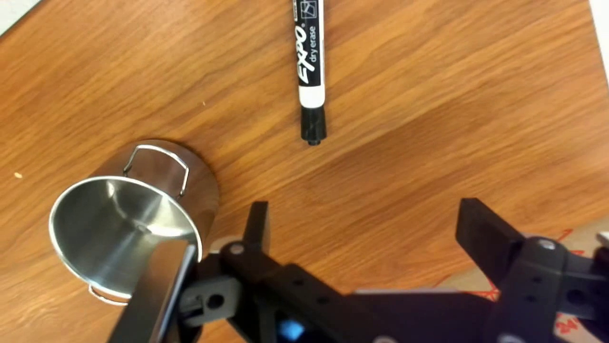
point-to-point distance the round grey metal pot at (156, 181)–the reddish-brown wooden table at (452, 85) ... 20.7 cm
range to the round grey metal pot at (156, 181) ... 21.8 cm
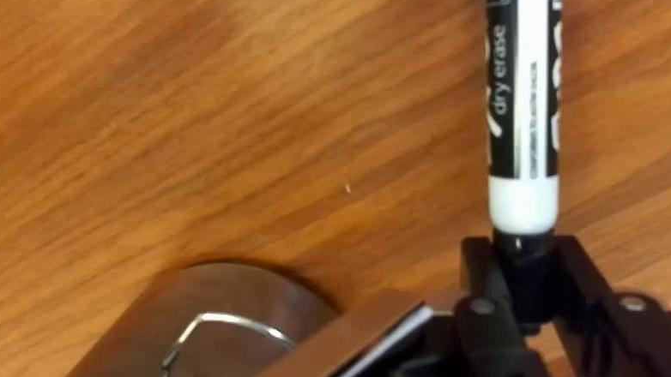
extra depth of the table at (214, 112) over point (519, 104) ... 6.2 cm
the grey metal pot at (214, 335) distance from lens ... 18.5 cm
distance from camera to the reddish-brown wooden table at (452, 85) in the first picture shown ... 24.3 cm
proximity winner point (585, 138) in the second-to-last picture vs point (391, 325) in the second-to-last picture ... point (391, 325) in the second-to-last picture
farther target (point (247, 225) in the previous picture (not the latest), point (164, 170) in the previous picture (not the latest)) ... point (164, 170) in the previous picture (not the latest)
